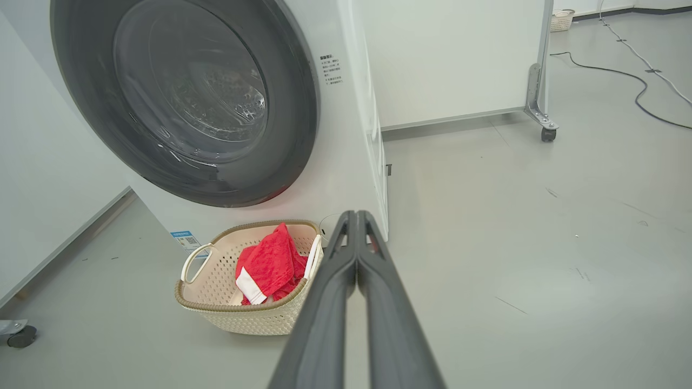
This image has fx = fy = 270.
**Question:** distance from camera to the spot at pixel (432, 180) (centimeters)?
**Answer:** Roughly 87.9 centimetres from the viewpoint.

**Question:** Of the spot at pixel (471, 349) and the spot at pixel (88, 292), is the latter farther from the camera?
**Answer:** yes

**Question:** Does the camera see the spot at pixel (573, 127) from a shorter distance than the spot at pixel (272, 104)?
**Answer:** no

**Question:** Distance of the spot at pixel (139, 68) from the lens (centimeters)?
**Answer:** 49.3 centimetres, roughly.

